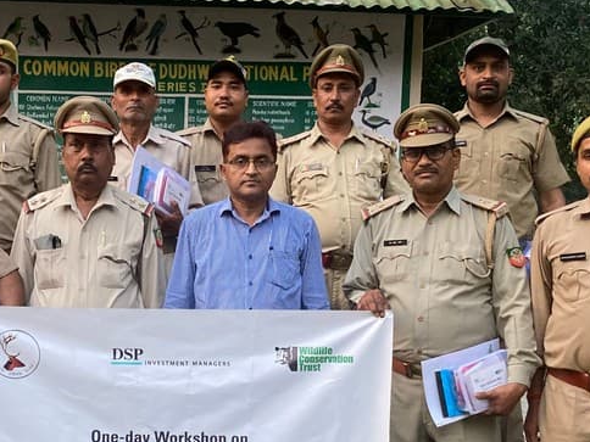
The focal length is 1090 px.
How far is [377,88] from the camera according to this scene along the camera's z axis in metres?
8.30

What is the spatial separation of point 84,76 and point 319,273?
4.14 metres

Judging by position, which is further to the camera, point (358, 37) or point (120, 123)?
point (358, 37)

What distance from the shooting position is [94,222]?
4.18 metres

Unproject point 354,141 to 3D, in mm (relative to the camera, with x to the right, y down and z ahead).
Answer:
(264, -357, 5110)

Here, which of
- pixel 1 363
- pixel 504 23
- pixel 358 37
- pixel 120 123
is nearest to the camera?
pixel 1 363

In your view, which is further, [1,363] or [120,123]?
[120,123]

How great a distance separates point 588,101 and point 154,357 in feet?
46.2

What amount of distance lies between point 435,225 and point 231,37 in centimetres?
422

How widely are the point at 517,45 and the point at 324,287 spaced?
44.9 feet

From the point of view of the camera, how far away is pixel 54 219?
13.8 feet

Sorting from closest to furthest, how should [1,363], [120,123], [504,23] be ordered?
[1,363] < [120,123] < [504,23]

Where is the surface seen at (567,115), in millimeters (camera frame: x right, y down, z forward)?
(4053, -1553, 17096)

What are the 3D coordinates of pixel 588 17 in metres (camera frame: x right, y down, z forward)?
(4.35, -3.01, 17.24)

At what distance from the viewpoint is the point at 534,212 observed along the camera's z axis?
5545mm

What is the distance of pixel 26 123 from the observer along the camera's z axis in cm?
513

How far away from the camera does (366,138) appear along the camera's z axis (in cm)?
515

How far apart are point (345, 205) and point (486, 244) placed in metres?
1.01

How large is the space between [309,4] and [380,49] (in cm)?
72

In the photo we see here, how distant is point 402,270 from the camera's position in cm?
416

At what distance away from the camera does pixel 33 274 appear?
422cm

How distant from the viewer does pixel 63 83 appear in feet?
25.6

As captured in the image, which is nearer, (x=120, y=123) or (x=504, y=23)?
(x=120, y=123)
